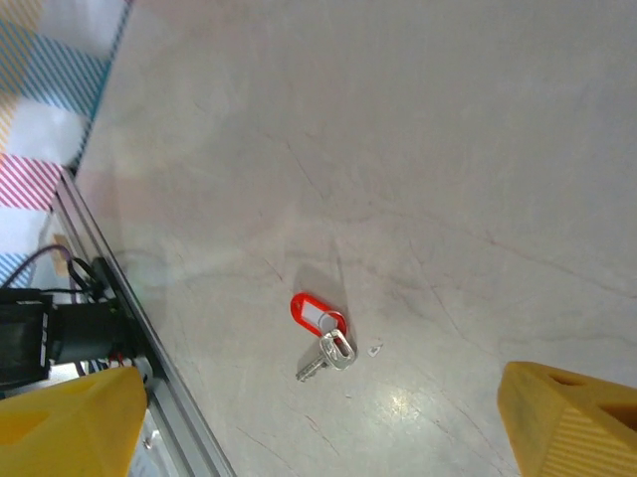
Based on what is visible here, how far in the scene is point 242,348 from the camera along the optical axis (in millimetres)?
308

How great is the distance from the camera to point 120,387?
0.278ft

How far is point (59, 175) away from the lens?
61.2 cm

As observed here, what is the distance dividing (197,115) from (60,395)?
0.339 m

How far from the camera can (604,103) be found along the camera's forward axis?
16.9 centimetres

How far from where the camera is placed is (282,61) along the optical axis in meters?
0.303

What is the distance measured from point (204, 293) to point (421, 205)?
211mm

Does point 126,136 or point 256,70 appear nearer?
point 256,70

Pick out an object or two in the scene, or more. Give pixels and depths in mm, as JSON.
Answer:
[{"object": "keys", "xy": [321, 327], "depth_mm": 258}]

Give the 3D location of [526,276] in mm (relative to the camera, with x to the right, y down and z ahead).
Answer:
(100, 17, 184)

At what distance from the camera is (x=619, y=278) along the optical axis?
161mm

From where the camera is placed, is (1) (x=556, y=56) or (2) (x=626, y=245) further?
(1) (x=556, y=56)

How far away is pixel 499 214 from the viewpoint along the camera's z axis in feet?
0.635

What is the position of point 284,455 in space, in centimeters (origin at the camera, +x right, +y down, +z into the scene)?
(-2.1, 15.1, 27.2)

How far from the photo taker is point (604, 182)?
0.548ft

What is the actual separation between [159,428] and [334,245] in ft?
0.885

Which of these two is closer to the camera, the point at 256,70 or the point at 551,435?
the point at 551,435

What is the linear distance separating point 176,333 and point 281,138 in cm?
20.9
